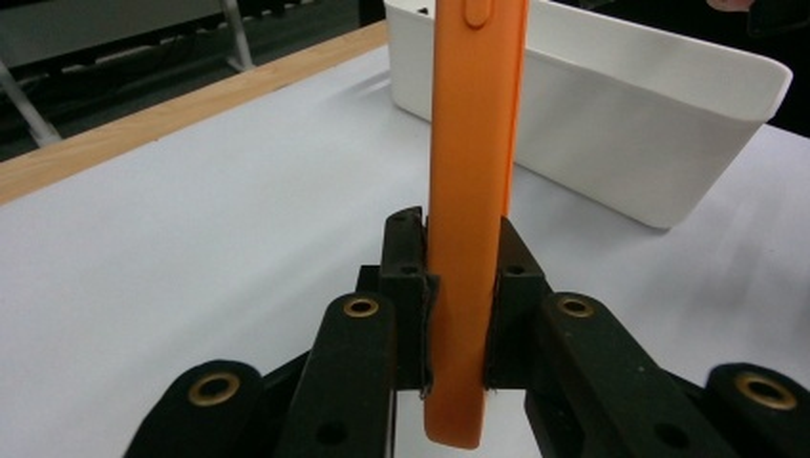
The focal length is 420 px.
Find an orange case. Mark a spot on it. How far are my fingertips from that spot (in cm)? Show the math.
Where the fingertips would meet: pixel (441, 236), depth ≈ 11.2 cm
Orange case: pixel (480, 23), depth ≈ 6.4 cm
Ahead = object depth - fingertip depth = 6.4 - 11.2 = -4.8 cm
Right of the fingertips ≈ 0.2 cm
Down from the fingertips ≈ -3.4 cm
Total distance = √(ahead² + right² + down²) = √((-4.8)² + 0.2² + (-3.4)²) = 5.9 cm
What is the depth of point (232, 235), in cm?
28.2
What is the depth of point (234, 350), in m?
0.224
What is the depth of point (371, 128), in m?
0.374
